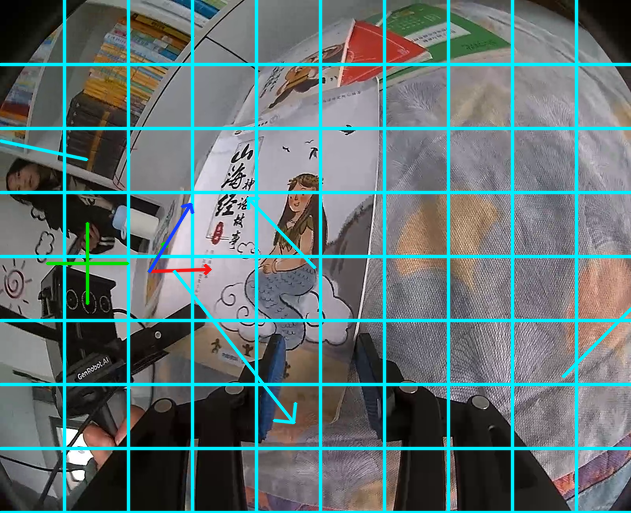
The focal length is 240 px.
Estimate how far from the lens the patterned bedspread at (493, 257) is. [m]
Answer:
0.089
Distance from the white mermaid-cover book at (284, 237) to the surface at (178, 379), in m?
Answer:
0.253
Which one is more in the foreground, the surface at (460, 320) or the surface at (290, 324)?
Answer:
surface at (460, 320)
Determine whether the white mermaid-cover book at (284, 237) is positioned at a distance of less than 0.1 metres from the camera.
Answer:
No.
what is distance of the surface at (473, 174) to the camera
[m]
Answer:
0.101
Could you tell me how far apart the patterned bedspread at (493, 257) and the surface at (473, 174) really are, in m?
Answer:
0.047
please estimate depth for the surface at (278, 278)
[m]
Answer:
0.165
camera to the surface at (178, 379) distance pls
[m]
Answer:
0.267
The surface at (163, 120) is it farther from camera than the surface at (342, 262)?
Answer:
Yes.
